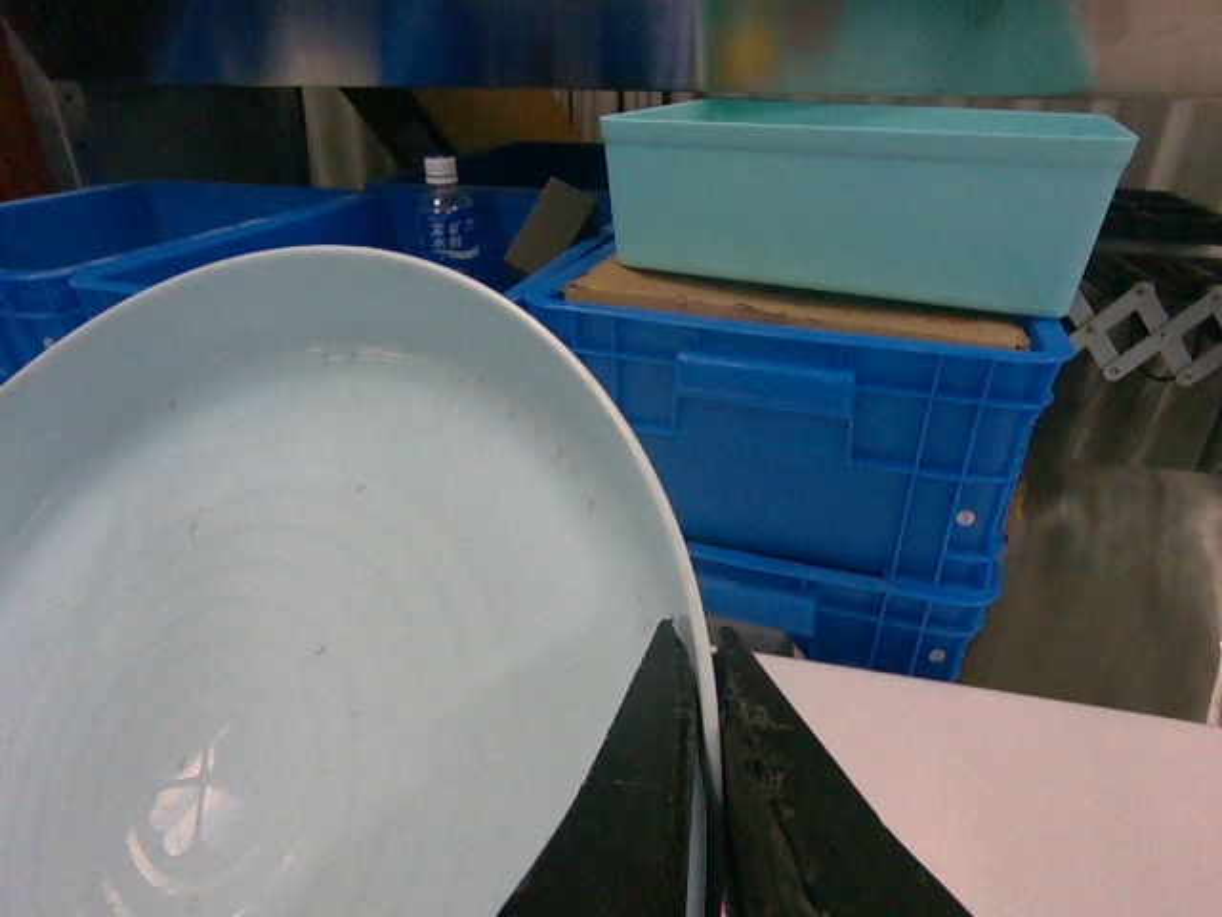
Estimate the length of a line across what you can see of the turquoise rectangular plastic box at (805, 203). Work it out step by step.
Real size ~ 29.9 cm
Edges: (612, 194), (1102, 217)
Apparent size = sqrt((1102 - 612)**2 + (217 - 194)**2) = 491 px
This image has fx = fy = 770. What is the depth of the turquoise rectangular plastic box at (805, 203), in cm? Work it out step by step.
Distance = focal length * real size / apparent size = 770 * 29.9 / 491 = 46.9 cm
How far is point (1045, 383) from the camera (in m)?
0.412
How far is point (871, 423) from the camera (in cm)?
44.7
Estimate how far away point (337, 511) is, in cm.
13.4
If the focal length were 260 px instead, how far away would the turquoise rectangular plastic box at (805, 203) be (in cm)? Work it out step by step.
Distance = focal length * real size / apparent size = 260 * 29.9 / 491 = 15.8 cm
